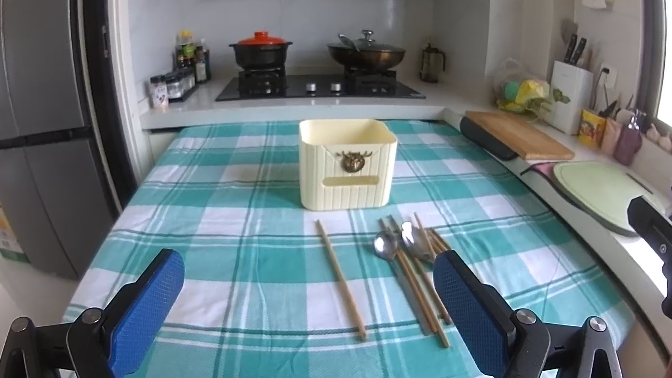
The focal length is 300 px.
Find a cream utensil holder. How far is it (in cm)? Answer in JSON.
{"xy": [345, 158], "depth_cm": 47.1}
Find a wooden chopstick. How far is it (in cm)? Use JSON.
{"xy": [353, 312], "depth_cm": 32.5}
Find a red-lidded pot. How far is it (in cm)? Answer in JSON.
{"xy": [262, 51], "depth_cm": 103.5}
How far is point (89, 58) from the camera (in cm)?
68.1
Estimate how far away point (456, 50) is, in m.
1.155
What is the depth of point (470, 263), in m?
0.388
